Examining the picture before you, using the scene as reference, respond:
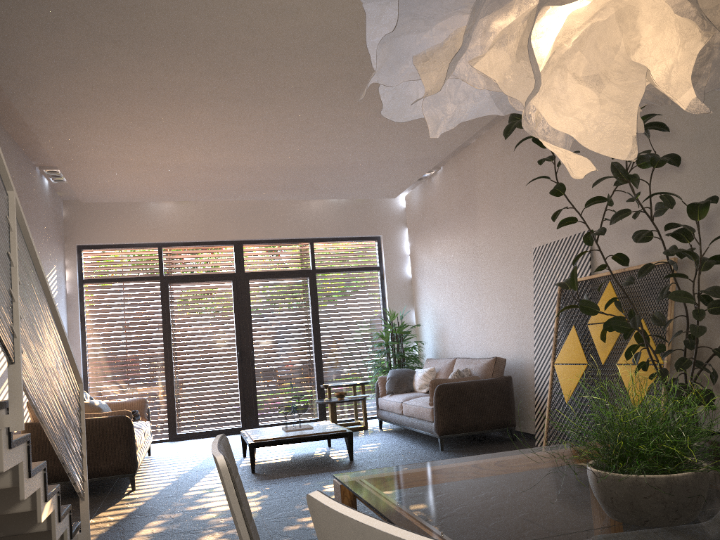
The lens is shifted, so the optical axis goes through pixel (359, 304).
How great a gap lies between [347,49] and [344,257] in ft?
17.5

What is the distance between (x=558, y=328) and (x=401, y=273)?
14.5 feet

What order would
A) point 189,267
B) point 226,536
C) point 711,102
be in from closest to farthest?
point 226,536, point 711,102, point 189,267

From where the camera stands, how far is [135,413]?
23.9 ft

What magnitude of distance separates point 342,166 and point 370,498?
6.57 m

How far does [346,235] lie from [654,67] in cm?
867

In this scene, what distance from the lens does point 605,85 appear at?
120cm

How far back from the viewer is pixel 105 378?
8921 millimetres

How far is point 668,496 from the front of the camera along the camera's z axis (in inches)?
47.7

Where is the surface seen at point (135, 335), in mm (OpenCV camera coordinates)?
(-3276, 459, 9080)

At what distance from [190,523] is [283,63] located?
3542 millimetres

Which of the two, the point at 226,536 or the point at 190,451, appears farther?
the point at 190,451

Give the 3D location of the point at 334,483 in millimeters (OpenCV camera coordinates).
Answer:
(-83, 580, 2017)

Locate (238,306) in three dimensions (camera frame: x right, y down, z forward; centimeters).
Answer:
(-184, 3, 943)

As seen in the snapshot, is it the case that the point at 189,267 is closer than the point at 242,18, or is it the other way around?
the point at 242,18

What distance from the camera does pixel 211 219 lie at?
9344 millimetres

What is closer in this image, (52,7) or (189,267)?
(52,7)

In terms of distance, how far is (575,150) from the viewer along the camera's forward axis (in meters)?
5.71

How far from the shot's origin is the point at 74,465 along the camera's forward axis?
141 inches

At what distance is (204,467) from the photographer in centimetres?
655

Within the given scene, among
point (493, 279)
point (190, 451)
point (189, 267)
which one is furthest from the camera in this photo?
point (189, 267)

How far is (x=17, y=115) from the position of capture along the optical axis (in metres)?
5.84

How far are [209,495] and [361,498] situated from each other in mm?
3878
